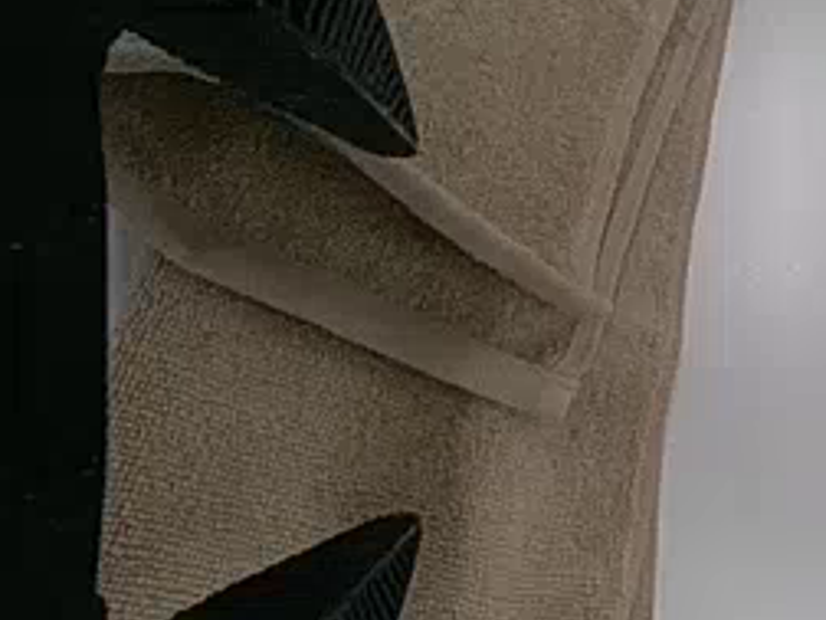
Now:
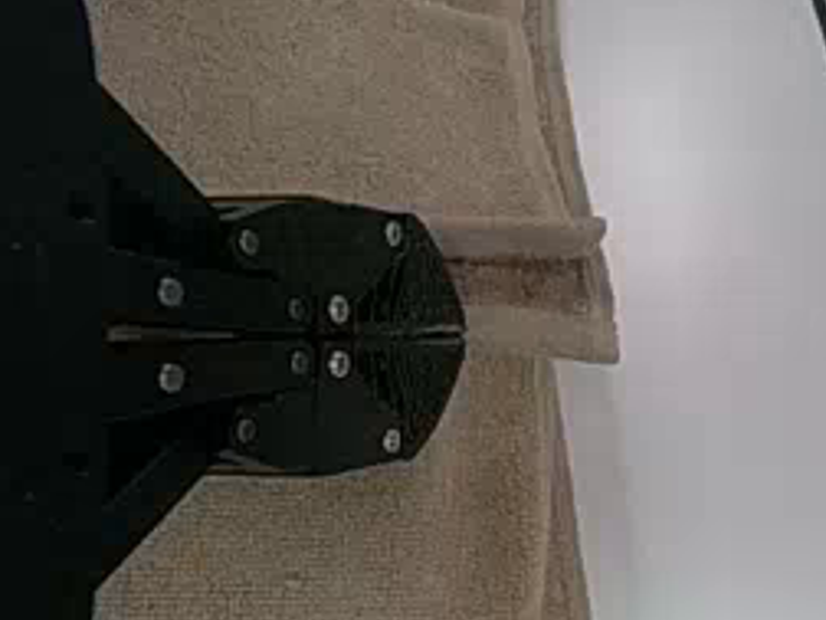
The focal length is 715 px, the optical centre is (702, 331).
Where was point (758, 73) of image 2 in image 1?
out of view
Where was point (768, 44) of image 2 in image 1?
out of view
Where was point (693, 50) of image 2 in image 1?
out of view
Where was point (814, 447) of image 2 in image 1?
out of view
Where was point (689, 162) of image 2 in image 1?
out of view
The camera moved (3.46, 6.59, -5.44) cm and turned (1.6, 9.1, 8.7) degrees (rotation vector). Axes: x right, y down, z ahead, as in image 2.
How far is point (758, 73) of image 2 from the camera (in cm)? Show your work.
Match in image 1: out of view, so can't triangulate
Depth by eye ≈ 49.8 cm
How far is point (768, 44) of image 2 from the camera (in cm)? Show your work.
Match in image 1: out of view, so can't triangulate
Depth by eye ≈ 51.9 cm
